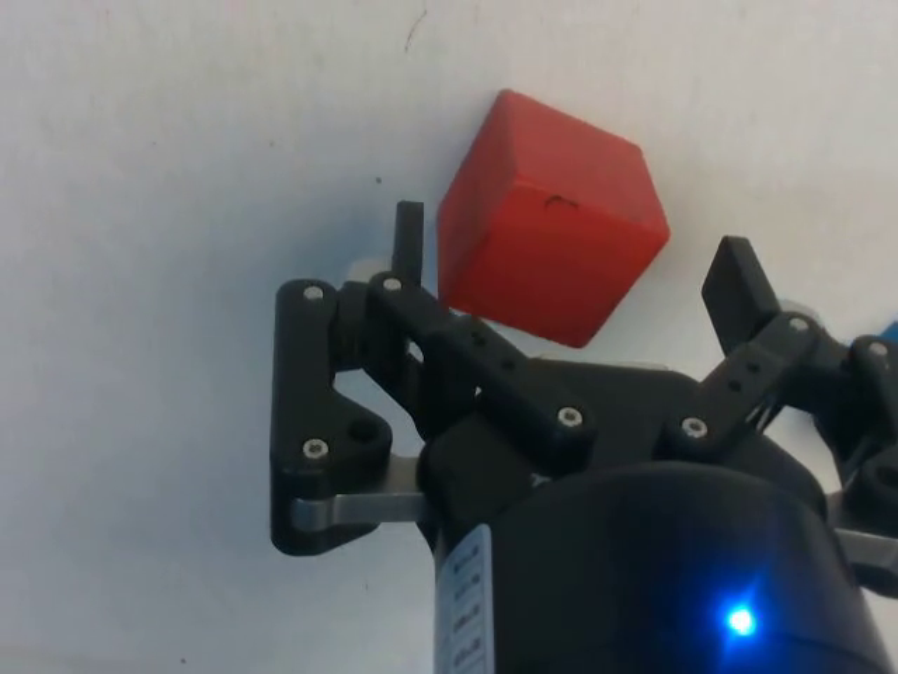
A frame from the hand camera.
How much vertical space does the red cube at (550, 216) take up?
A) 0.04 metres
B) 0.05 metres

B

